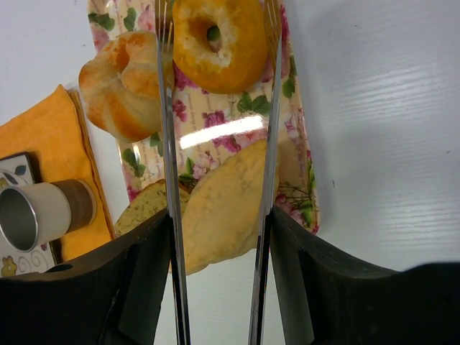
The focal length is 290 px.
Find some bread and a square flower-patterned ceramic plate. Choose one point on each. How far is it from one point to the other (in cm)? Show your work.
Bread: pixel (118, 80), depth ≈ 26.6 cm
Square flower-patterned ceramic plate: pixel (200, 109), depth ≈ 28.2 cm
Difference in the image plane ≈ 7.9 cm
Depth difference = 28.2 - 26.6 = 1.6 cm
Distance = sqrt(difference in the image plane^2 + depth difference^2) = sqrt(7.9^2 + 1.6^2) = 8.1 cm
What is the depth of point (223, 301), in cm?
31.6
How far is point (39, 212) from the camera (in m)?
0.302
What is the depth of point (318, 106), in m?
0.238
